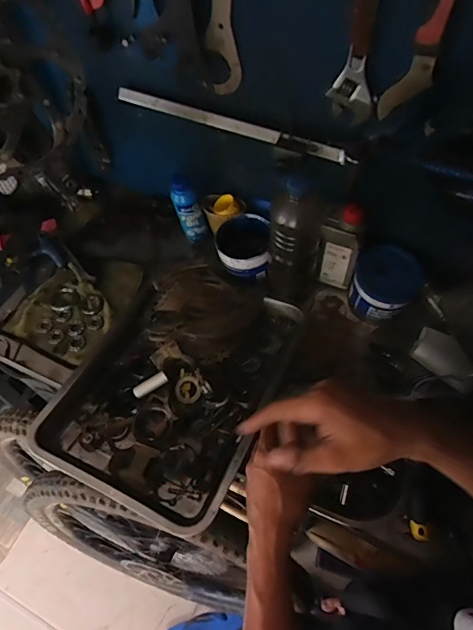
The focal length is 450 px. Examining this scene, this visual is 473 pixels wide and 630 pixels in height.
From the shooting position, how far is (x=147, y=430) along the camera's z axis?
2.205ft

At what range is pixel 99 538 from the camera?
1.206 metres

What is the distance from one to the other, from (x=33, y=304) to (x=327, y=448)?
25.34 inches

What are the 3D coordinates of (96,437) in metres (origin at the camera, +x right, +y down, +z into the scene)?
(-0.206, 0.181, 0.663)

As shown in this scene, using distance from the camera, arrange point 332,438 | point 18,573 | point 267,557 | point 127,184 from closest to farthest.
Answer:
point 332,438, point 267,557, point 127,184, point 18,573

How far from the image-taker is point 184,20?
56.8cm

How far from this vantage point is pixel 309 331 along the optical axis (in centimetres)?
76.2

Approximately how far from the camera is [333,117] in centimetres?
59.5

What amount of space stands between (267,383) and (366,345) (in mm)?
186

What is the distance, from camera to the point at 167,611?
4.212 feet

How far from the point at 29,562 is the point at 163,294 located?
1.147m

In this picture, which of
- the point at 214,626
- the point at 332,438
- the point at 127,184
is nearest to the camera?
the point at 332,438

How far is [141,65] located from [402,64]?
38.0 cm

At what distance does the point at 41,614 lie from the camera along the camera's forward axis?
134.3 centimetres

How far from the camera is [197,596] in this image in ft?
4.098

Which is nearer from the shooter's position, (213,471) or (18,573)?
(213,471)

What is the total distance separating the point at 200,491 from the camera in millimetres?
612

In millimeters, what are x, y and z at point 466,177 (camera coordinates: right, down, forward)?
(276, -165, 540)

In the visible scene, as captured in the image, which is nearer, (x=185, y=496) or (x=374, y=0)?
(x=374, y=0)

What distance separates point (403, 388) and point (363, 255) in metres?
0.210

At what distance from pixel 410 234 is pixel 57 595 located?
56.18 inches

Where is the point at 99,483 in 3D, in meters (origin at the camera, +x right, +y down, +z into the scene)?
(-0.179, 0.220, 0.588)
